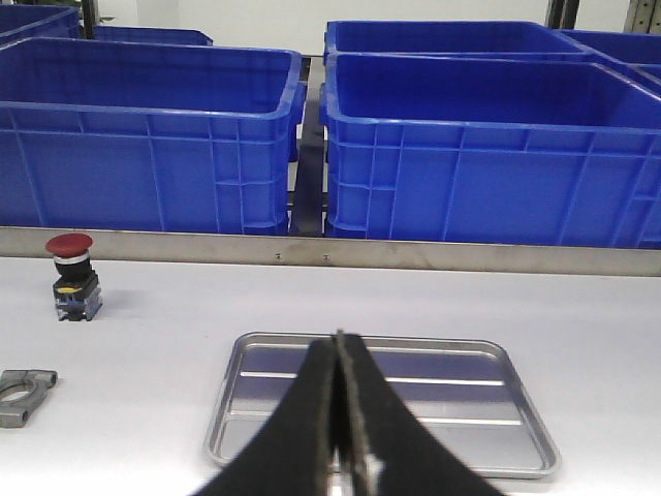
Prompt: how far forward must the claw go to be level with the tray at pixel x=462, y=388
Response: Something like 24.8 cm.

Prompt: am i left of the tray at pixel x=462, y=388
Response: Yes

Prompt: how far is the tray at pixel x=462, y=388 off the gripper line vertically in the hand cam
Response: Should be 18.9 cm down.

